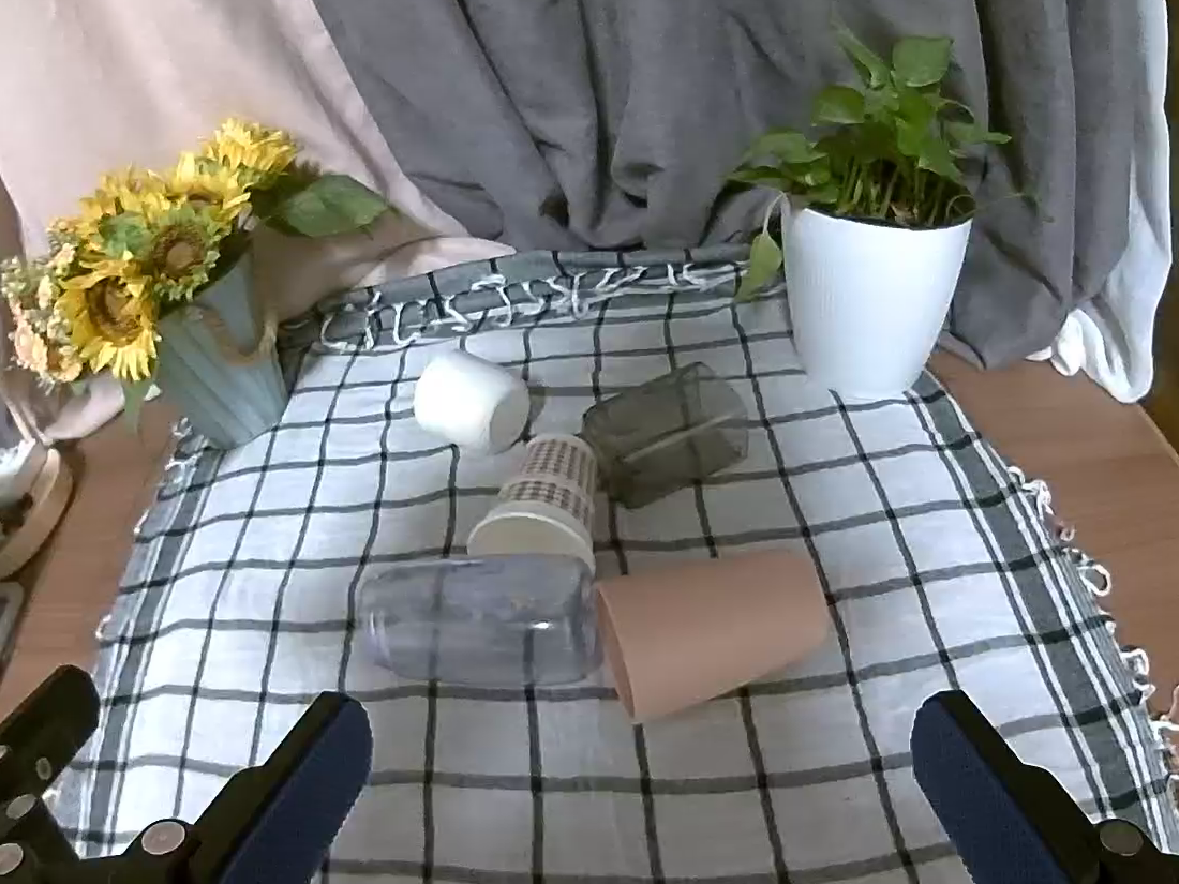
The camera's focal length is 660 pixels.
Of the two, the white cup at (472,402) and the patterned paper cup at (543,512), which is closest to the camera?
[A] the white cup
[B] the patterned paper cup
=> [B] the patterned paper cup
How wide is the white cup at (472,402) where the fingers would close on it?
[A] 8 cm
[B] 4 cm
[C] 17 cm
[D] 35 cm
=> [A] 8 cm
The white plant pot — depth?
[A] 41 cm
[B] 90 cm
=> [A] 41 cm
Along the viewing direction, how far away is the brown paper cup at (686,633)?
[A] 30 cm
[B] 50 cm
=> [A] 30 cm
